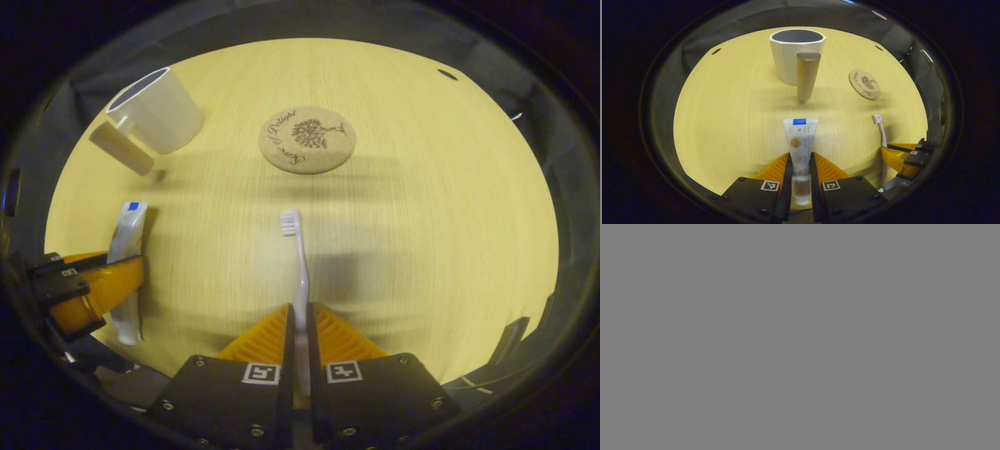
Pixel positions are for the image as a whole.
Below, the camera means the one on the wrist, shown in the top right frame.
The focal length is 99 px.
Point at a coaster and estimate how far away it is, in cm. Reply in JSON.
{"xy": [864, 84], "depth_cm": 18.8}
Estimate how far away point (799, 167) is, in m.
0.120
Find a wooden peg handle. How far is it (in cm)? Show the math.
Position in the image: (806, 77)
Edge pixels: (796, 77), (816, 77)
Span in the image = 816 - 796 = 20 px
True span ≈ 2.1 cm
Distance = focal length × true span / span in the image = 99 × 2.1 / 20 = 10.4 cm
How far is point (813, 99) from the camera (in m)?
0.174
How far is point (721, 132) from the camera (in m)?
0.147
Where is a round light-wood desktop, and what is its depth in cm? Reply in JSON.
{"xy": [726, 102], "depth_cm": 16.4}
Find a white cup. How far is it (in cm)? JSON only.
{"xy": [791, 52], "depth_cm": 10.4}
